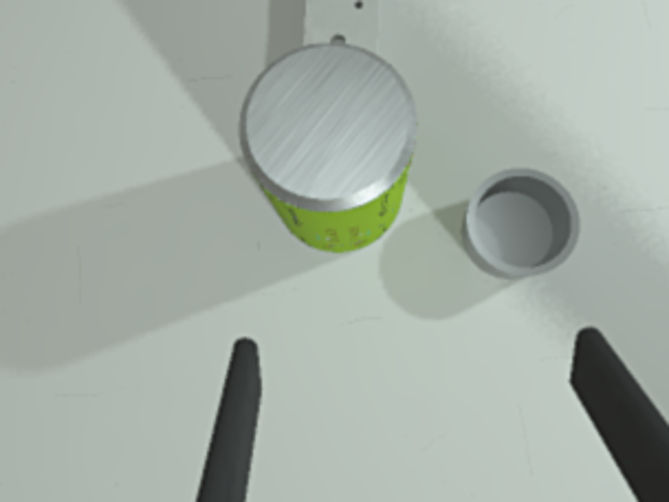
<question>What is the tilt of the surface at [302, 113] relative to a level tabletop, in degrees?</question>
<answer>approximately 0°</answer>
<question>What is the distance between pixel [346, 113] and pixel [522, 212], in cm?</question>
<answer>approximately 13.9 centimetres</answer>
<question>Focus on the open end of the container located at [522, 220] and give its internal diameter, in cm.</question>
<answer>approximately 4.8 centimetres</answer>
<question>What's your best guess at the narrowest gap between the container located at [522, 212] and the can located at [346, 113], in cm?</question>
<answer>approximately 3.3 centimetres</answer>
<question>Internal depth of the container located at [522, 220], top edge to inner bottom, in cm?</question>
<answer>approximately 2.6 centimetres</answer>
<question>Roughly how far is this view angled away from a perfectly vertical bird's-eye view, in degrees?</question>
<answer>approximately 10°</answer>
